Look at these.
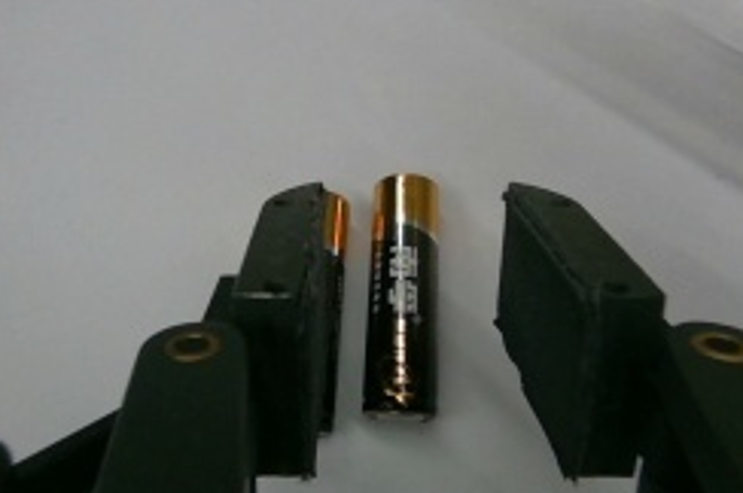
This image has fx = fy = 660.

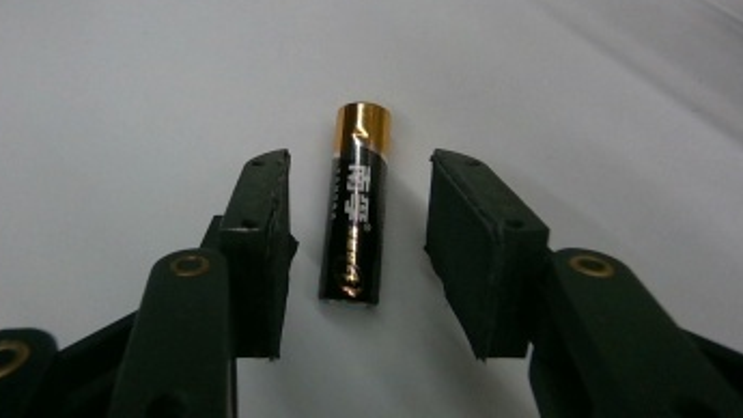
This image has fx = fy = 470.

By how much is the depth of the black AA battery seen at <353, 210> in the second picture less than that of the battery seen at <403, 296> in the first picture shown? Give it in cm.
2.1 centimeters

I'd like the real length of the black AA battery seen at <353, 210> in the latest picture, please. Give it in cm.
5.0 centimeters

